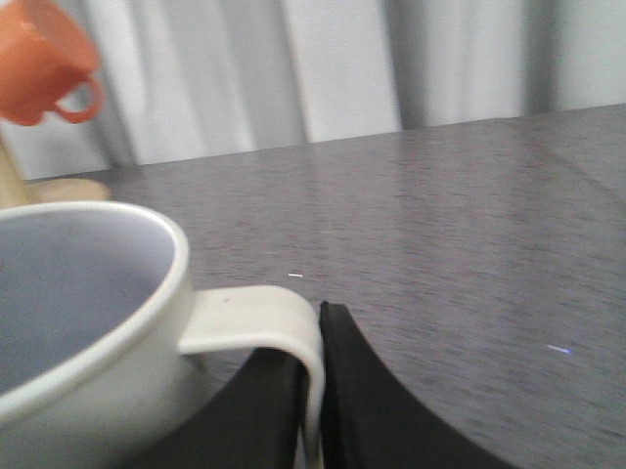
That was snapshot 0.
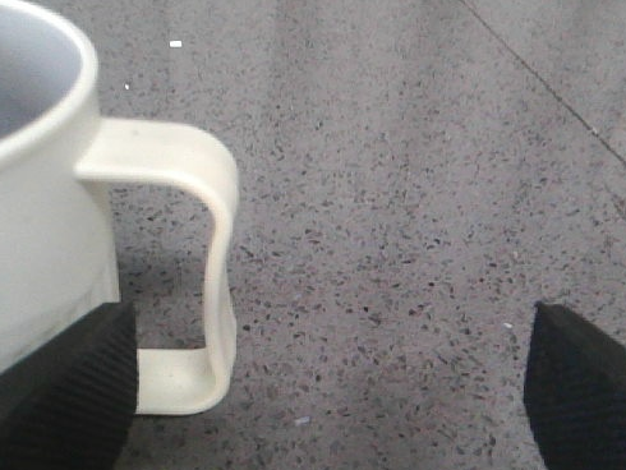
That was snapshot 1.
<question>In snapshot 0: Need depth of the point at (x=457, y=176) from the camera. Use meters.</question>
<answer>0.387 m.</answer>
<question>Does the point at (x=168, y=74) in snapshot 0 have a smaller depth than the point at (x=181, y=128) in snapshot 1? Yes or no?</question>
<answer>No.</answer>
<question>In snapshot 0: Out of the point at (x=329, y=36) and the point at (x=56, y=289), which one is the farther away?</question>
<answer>The point at (x=329, y=36).</answer>
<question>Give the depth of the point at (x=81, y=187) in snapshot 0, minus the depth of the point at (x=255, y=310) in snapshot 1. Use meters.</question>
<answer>0.238 m.</answer>
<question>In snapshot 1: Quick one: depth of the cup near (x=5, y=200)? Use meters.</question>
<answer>0.098 m.</answer>
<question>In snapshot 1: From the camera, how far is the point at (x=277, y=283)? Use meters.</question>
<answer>0.210 m.</answer>
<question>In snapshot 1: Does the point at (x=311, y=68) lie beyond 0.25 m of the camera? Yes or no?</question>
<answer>Yes.</answer>
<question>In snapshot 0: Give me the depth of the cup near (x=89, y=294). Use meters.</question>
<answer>0.116 m.</answer>
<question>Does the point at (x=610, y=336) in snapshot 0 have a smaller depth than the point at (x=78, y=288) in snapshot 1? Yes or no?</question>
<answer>No.</answer>
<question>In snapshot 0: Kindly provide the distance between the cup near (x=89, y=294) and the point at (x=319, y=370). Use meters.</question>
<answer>0.063 m.</answer>
